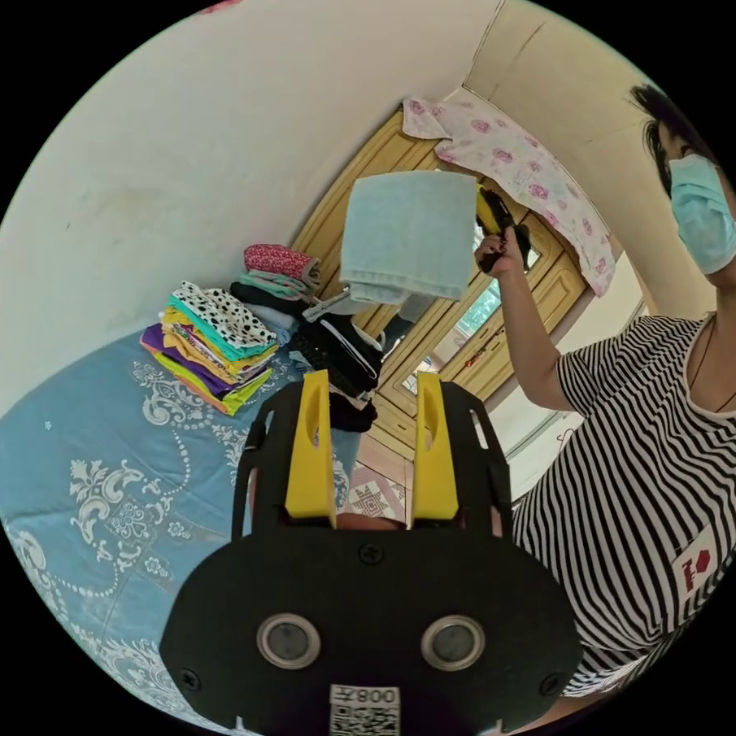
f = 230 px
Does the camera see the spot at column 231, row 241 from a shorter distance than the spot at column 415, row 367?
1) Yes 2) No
1) Yes

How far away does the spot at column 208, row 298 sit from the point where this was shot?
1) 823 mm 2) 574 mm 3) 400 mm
2) 574 mm

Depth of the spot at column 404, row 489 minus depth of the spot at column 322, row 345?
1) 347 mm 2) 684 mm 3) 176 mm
2) 684 mm

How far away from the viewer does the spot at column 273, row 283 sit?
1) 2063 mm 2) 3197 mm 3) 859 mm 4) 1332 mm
3) 859 mm

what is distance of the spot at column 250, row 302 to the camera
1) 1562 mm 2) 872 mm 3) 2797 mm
2) 872 mm

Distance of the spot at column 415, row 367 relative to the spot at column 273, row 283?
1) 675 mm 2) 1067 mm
2) 1067 mm

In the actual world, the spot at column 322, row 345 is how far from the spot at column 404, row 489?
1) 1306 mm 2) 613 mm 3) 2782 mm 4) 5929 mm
1) 1306 mm

